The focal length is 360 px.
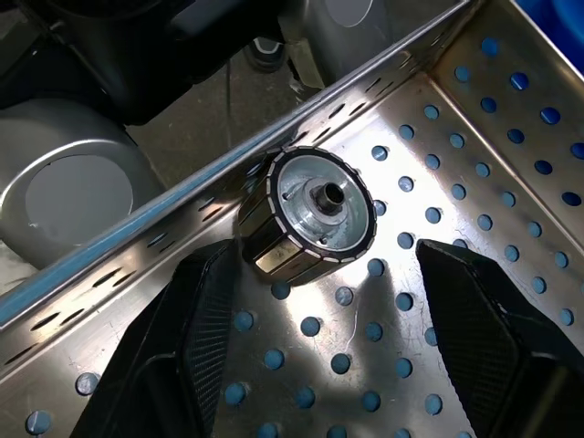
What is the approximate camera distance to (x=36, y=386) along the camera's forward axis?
9.5 cm

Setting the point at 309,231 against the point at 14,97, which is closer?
the point at 309,231

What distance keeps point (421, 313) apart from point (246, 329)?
59 mm

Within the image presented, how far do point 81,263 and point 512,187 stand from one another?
0.513ft

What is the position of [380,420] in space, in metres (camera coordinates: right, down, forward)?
(0.029, 0.062, 0.110)

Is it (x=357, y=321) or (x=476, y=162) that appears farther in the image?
(x=476, y=162)

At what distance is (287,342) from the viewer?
11.0 cm

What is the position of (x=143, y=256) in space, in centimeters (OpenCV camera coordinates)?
(-3.7, 0.9, 9.1)

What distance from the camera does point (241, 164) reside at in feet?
0.283

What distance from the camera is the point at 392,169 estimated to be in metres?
0.139

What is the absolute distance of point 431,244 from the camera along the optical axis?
0.100 meters

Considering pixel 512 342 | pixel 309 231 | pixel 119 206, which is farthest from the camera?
pixel 119 206

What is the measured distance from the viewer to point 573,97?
0.386 feet

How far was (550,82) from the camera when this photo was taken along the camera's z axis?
0.393 feet

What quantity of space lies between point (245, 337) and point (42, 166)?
169 mm

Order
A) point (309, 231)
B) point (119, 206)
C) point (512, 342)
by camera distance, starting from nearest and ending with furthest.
1. point (512, 342)
2. point (309, 231)
3. point (119, 206)

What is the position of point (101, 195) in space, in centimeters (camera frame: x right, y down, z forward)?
(-10.3, -1.4, 19.7)

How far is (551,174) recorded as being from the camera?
136mm

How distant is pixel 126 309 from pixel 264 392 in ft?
0.154

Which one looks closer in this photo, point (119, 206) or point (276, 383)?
point (276, 383)

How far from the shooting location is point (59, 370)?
0.320ft

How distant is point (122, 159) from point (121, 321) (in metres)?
0.140
